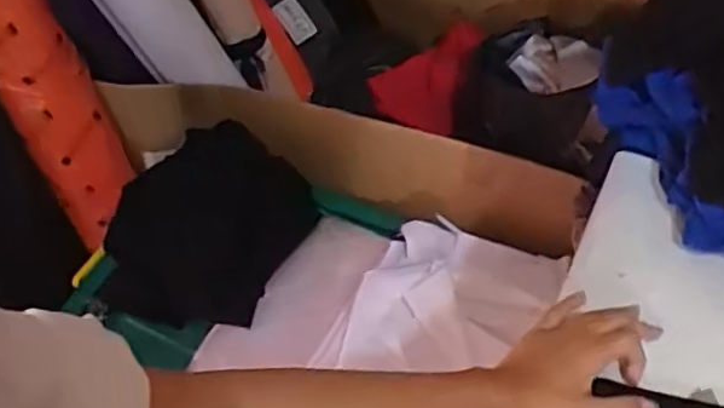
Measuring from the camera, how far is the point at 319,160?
1.150m

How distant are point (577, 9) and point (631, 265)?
762 mm

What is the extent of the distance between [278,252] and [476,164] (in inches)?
12.31

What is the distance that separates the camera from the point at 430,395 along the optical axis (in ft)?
1.438

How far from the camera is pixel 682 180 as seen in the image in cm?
58.5

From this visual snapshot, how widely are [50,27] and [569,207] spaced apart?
2.653 feet

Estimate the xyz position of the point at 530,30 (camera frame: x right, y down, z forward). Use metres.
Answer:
(0.267, -0.275, 1.110)

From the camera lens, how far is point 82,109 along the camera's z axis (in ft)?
3.699

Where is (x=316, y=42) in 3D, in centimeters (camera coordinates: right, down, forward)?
(-9.4, -32.9, 142.2)

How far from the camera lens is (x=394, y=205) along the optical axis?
113.5 cm

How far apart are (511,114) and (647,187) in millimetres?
490

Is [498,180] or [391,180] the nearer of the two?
[498,180]

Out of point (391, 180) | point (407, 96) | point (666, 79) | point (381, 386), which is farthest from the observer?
point (407, 96)

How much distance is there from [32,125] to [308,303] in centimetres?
54.7

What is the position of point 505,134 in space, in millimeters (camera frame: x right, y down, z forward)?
(220, -105, 1070)

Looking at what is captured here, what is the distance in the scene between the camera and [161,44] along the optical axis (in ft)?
3.560

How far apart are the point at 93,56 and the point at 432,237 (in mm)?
608

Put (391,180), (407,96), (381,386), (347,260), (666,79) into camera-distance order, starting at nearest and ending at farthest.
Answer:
(381,386), (666,79), (347,260), (391,180), (407,96)

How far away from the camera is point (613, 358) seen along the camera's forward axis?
0.497 m

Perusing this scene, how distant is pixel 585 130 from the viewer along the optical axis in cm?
99.4

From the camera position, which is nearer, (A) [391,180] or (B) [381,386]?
(B) [381,386]

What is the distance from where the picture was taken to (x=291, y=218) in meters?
0.998
